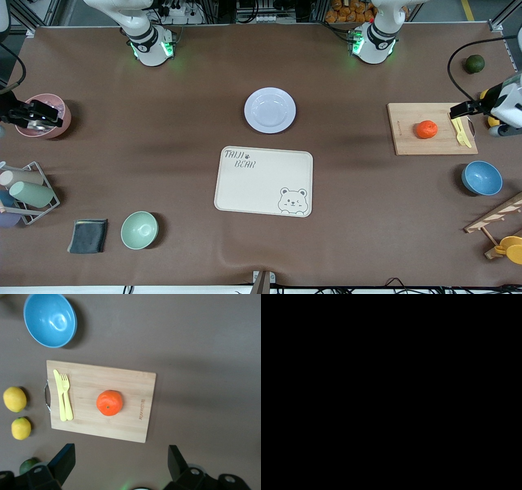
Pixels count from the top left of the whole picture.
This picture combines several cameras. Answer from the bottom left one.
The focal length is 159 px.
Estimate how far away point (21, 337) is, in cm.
47.0
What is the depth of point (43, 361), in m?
0.486
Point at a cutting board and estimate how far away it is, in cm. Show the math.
Position in the image: (87, 402)
Endpoints: (50, 395), (150, 408)
Size in pixels = sqrt((150 - 50)^2 + (408 - 395)^2) = 101 px
Physical size ≈ 32.5 cm
Depth = focal length * physical size / size in pixels = 159 * 32.5 / 101 = 51.2 cm
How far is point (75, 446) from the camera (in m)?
0.579
